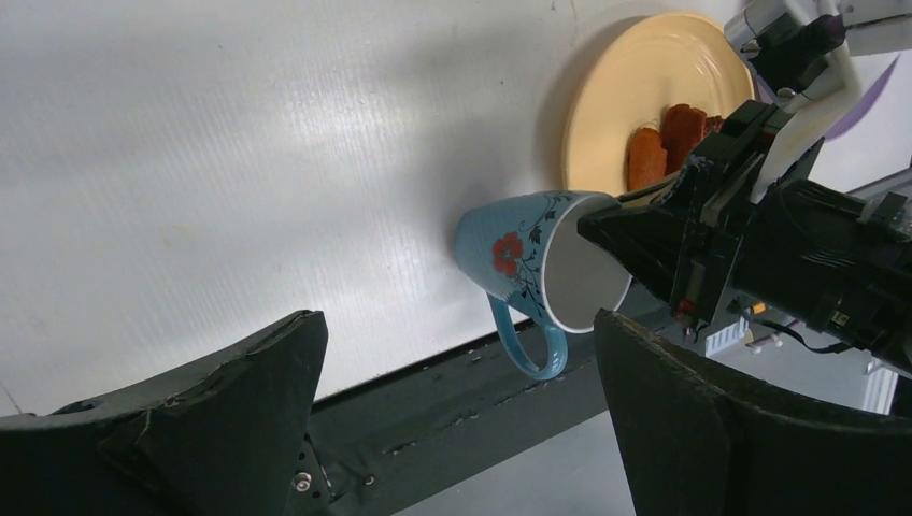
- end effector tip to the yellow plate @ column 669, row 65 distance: 33.1 centimetres.
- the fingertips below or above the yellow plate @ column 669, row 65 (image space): Below.
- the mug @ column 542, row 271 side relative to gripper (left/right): Right.
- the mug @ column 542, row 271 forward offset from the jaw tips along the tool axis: 7.2 centimetres.
